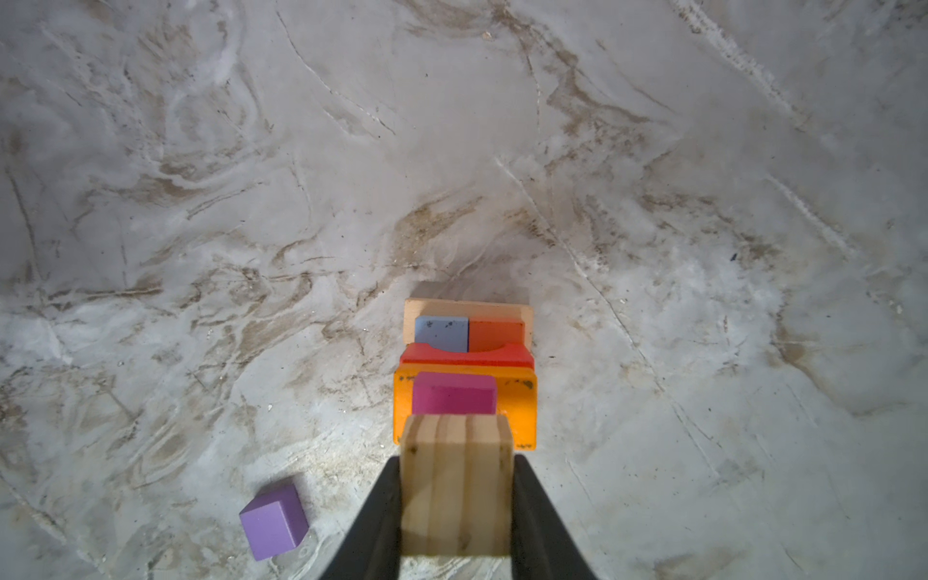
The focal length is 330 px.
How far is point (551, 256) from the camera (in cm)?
19.8
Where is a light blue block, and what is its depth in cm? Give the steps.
Position in the image: (440, 331)
Endpoints: (415, 333), (468, 334)
Span in pixels = √((468 - 415)² + (334 - 333)²) = 53 px
Physical span ≈ 2.8 cm
Depth = focal length · physical span / span in pixels = 330 · 2.8 / 53 = 17.4 cm
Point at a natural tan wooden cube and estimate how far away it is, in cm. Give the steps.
Position in the image: (456, 450)
Endpoints: (401, 485), (511, 485)
Span in pixels = 511 - 401 = 110 px
Physical span ≈ 2.7 cm
Depth = focal length · physical span / span in pixels = 330 · 2.7 / 110 = 8.1 cm
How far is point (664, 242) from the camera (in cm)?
19.5
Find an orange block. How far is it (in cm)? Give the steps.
Position in the image: (491, 333)
Endpoints: (469, 335), (524, 335)
Span in pixels = 524 - 469 = 55 px
Physical span ≈ 2.9 cm
Depth = focal length · physical span / span in pixels = 330 · 2.9 / 55 = 17.4 cm
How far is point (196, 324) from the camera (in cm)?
21.0
